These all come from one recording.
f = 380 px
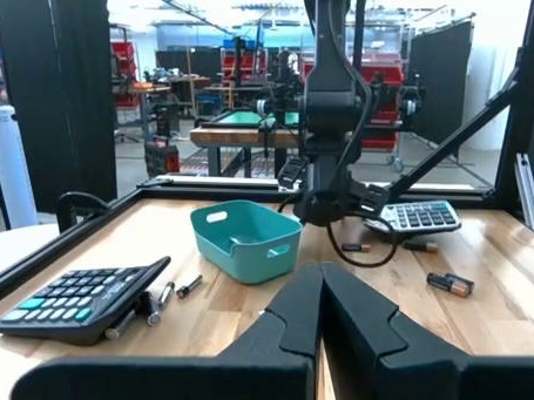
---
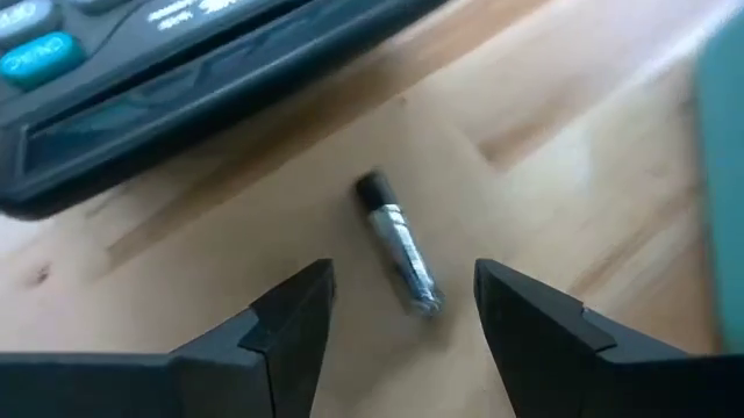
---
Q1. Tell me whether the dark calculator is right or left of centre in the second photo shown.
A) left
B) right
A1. A)

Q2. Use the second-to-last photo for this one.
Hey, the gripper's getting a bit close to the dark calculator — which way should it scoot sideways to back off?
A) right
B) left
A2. A)

